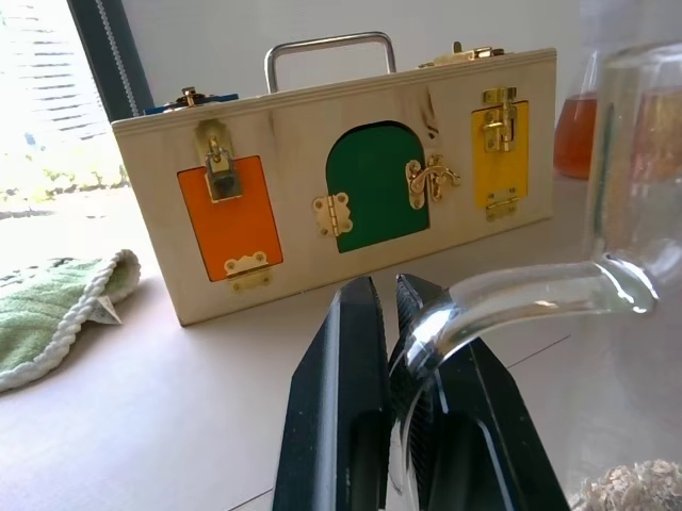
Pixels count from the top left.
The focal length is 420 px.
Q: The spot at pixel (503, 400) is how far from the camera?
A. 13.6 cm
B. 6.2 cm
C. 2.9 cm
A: B. 6.2 cm
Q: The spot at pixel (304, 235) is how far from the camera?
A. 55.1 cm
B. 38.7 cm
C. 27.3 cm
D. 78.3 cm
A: C. 27.3 cm
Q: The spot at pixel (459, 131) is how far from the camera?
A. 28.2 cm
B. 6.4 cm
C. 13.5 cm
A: A. 28.2 cm
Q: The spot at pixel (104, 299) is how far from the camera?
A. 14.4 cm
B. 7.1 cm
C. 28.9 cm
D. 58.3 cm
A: C. 28.9 cm
